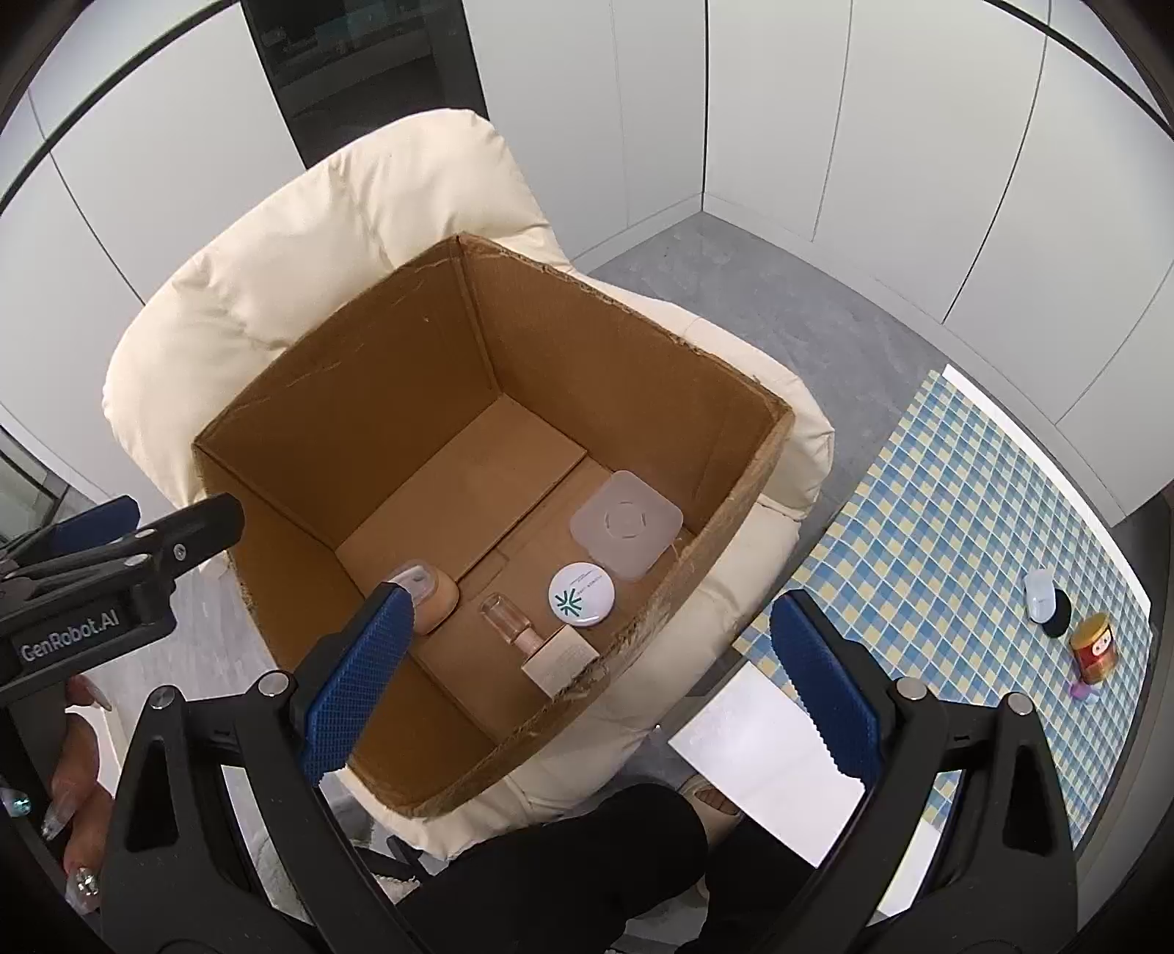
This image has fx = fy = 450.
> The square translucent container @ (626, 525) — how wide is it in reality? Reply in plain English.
About 82 mm, judging by the image.
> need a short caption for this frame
Gripper over an open cardboard box
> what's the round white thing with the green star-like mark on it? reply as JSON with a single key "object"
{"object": "round badge"}
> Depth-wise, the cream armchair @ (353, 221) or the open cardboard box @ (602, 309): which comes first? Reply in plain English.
The open cardboard box sits closer.
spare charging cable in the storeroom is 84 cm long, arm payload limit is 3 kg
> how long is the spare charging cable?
84 cm
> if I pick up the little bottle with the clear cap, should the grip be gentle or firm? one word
Gentle
